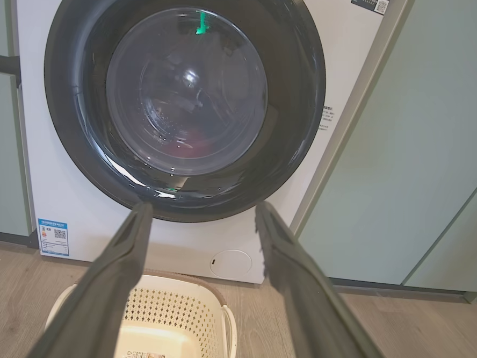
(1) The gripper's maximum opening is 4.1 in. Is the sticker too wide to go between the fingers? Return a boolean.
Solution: False
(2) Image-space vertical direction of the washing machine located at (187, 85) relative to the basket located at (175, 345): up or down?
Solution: Up.
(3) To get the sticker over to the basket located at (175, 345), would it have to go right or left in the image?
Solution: Right.
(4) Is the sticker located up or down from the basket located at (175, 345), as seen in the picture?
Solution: Up.
